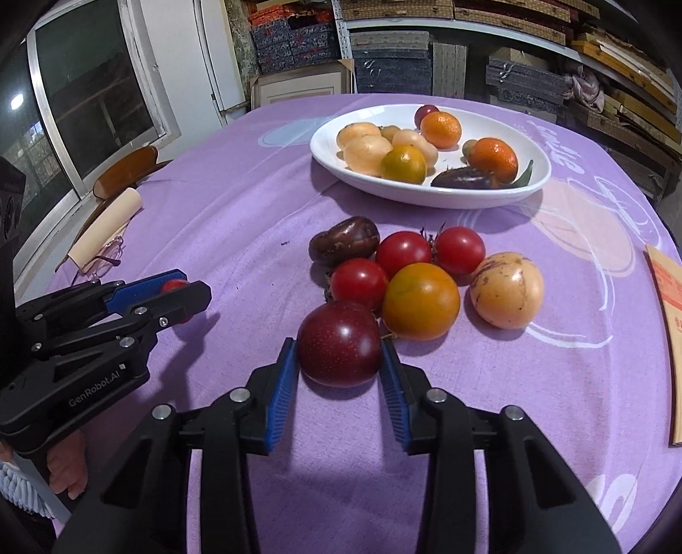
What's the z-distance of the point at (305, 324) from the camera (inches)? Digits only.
4.6
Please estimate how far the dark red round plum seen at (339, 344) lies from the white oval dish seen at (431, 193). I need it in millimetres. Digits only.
119
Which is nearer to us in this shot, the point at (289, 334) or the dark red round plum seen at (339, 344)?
dark red round plum seen at (339, 344)
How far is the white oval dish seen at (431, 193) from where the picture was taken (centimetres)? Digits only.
16.4
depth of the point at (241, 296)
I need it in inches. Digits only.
6.7
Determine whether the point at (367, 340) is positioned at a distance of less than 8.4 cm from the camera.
No
